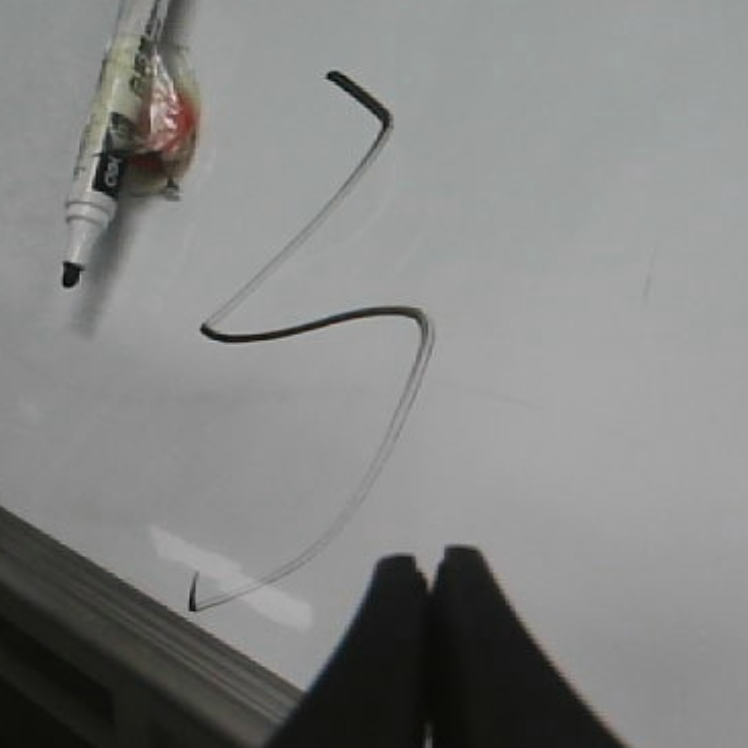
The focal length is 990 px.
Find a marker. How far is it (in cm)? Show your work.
Pixel: (113, 127)
Opposite edges: (93, 94), (142, 108)
Span in pixels = sqrt((142 - 93)**2 + (108 - 94)**2) = 51 px
Actual span ~ 1.6 cm
Distance = focal length * actual span / span in pixels = 990 * 1.6 / 51 = 31.1 cm
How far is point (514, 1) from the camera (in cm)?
30.6
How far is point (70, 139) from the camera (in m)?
0.363
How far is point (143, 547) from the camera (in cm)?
29.0
